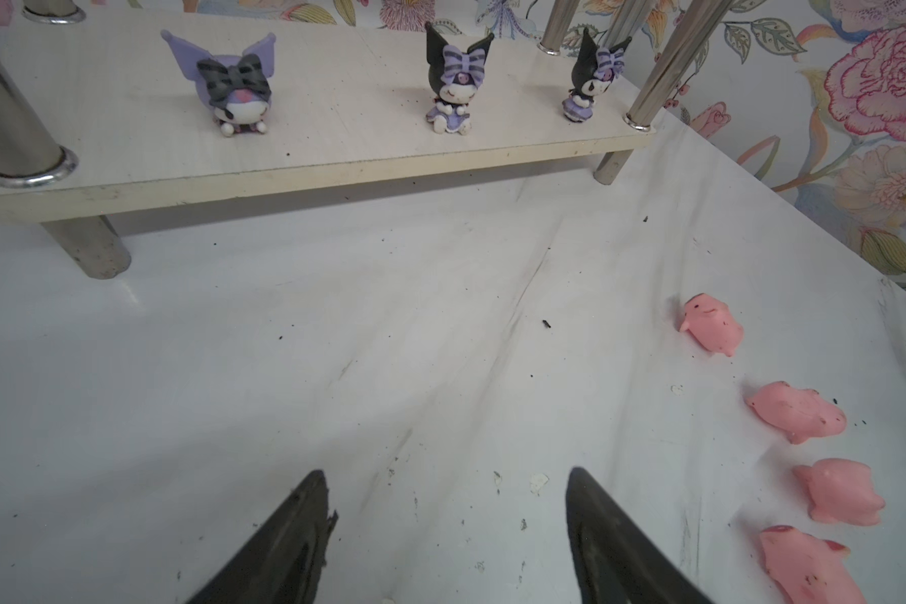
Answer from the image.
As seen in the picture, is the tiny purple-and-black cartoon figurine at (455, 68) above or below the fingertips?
Above.
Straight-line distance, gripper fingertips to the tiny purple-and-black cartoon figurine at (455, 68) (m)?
0.228 m.
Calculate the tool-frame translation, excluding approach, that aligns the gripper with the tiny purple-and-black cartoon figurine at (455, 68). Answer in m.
0.008 m to the right, then 0.111 m up.
